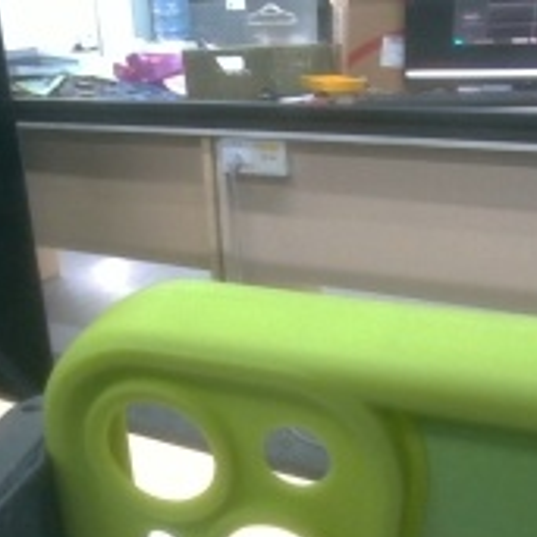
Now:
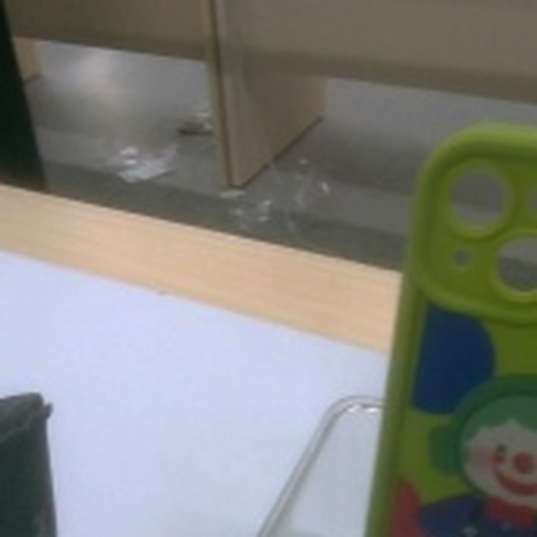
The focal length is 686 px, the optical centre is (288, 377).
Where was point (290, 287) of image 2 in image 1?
hidden
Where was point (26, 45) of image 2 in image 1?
[48, 254]
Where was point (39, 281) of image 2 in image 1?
hidden
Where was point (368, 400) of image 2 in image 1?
out of view
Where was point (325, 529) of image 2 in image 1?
out of view
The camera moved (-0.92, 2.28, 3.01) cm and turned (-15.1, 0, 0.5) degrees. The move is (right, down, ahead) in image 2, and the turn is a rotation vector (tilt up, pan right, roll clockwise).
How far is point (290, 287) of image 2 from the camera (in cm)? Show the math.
Match in image 1: hidden, so can't triangulate
Depth by eye ≈ 40.9 cm
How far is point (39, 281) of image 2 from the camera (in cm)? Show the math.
Match in image 1: hidden, so can't triangulate
Depth by eye ≈ 39.1 cm
